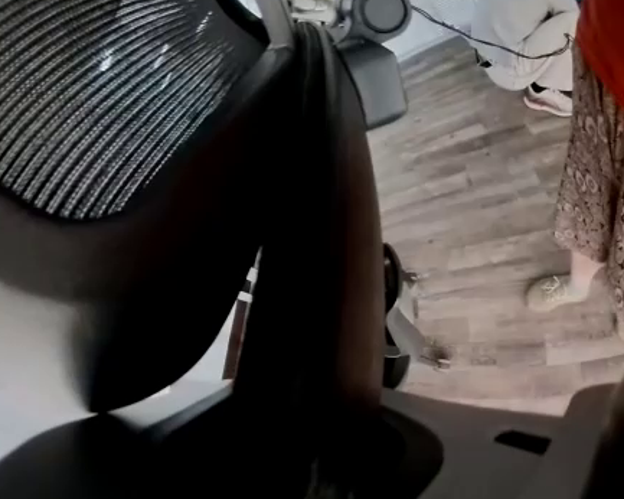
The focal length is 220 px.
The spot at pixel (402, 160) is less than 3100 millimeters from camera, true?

Yep.

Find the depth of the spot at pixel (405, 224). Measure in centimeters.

About 110.2 centimeters.

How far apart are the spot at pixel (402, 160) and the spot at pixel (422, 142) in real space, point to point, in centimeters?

About 17.2 centimeters.

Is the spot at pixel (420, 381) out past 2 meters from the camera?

Nope.

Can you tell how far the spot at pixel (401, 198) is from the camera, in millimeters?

About 1175 millimeters.

